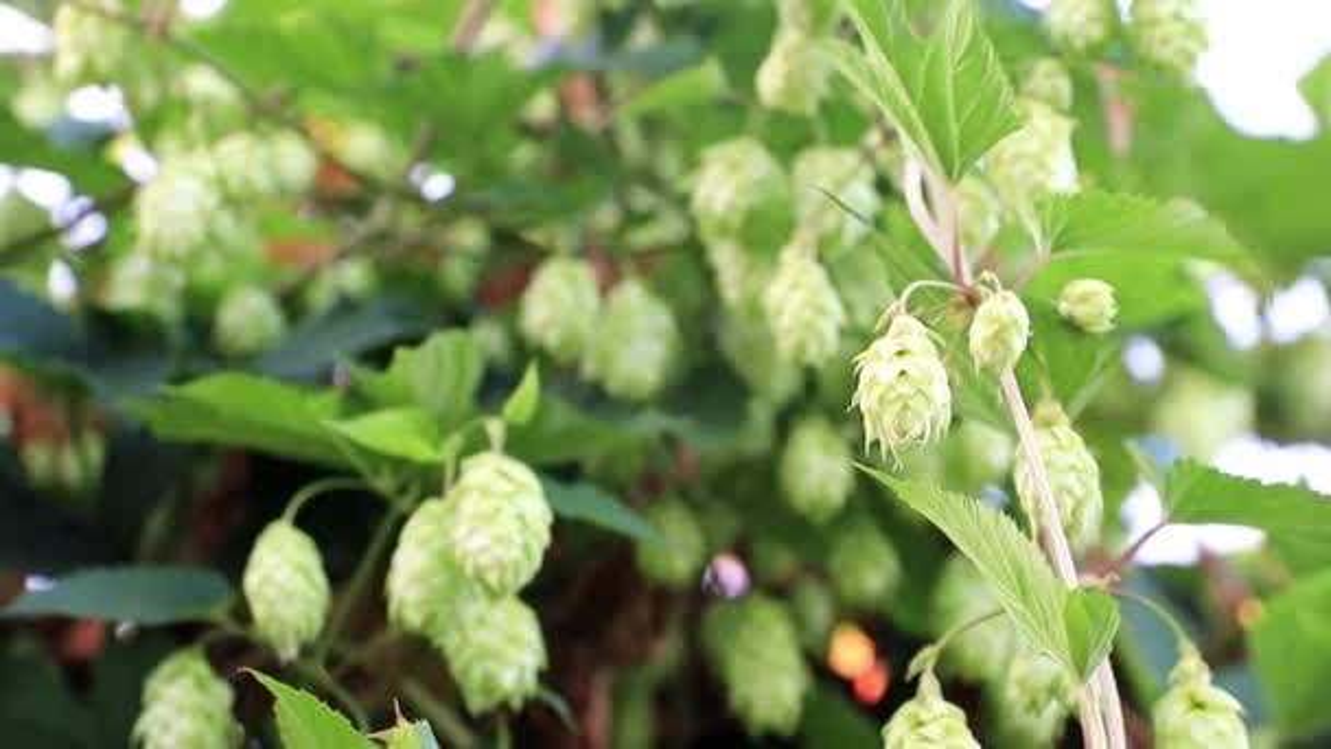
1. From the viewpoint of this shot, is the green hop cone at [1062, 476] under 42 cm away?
no
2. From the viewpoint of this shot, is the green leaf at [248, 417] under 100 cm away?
yes
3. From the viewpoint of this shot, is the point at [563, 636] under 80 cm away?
no
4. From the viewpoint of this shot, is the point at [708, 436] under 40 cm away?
no
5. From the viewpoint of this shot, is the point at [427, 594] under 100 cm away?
yes
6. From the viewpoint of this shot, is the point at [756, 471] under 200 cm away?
yes
